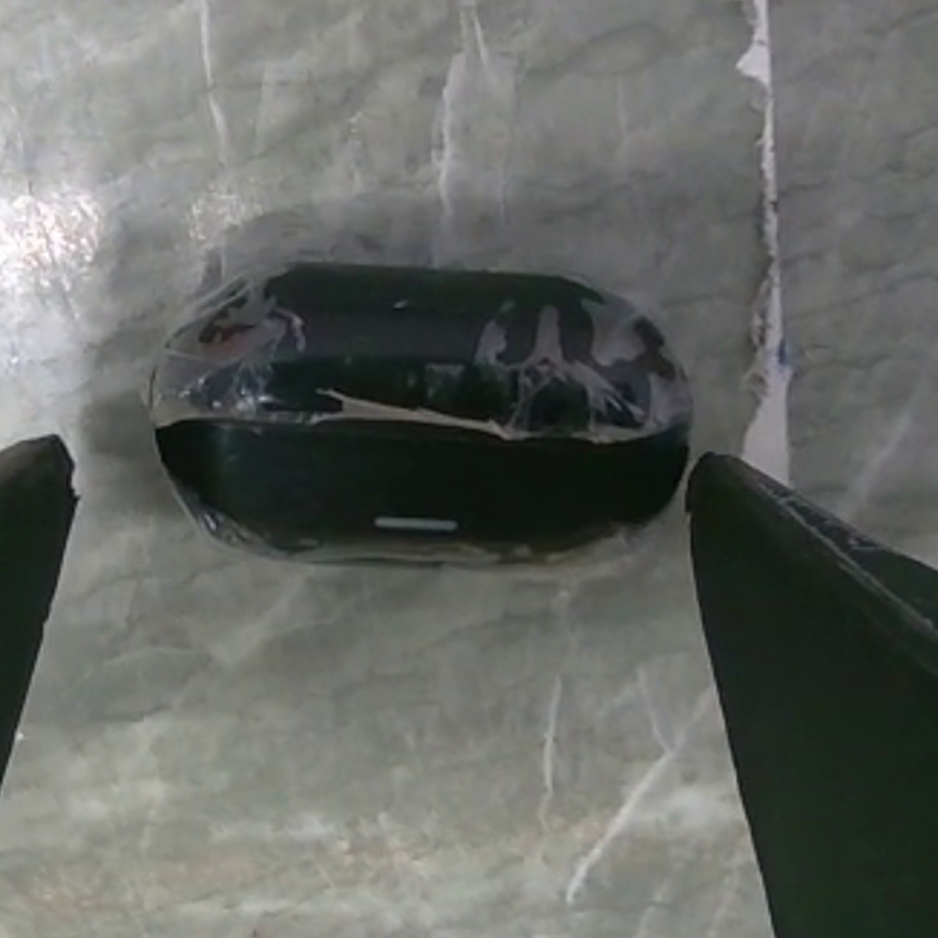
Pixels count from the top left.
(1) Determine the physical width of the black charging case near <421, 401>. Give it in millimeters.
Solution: Around 36 millimeters across.
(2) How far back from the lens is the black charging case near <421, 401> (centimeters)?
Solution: The black charging case near <421, 401> sits about 12.9 centimeters away.
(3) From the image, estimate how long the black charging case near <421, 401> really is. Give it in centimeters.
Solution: It measures roughly 6.4 centimeters.
